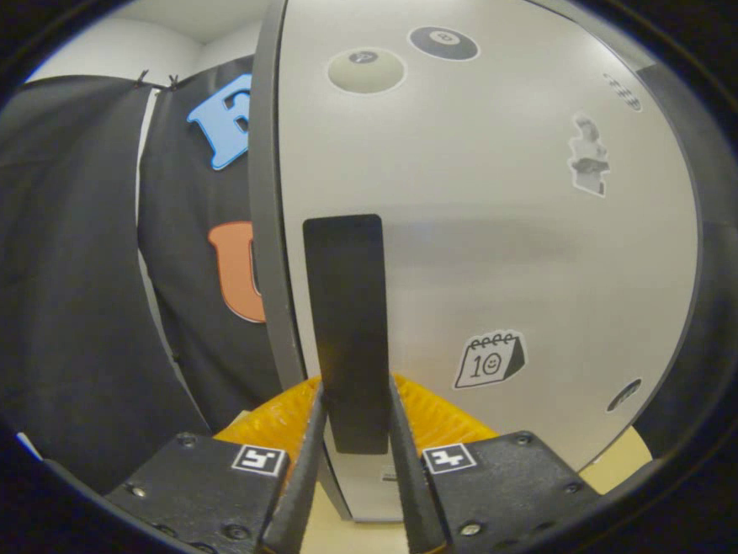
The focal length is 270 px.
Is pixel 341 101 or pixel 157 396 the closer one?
pixel 341 101

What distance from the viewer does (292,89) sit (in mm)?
121

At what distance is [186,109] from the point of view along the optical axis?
23.35 inches

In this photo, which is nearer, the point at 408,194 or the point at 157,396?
the point at 408,194

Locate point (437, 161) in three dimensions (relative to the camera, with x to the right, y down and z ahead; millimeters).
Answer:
(38, -70, 130)

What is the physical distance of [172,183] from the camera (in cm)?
62.0

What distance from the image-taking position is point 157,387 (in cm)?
61.1

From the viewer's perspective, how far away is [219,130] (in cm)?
60.5

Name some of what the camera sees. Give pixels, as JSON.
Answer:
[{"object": "small calendar drawing", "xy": [490, 359]}]

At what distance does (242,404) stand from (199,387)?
0.591ft

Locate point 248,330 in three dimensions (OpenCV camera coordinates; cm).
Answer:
(-31.4, 16.4, 65.3)

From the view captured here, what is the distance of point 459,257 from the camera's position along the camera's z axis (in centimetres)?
14.0

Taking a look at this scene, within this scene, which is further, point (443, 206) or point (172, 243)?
point (172, 243)

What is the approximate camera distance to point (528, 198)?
0.424 feet

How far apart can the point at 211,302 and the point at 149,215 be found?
401mm

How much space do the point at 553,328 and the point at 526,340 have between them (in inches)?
0.92

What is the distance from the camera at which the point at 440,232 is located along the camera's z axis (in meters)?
0.137

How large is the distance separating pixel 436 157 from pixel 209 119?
0.868 meters
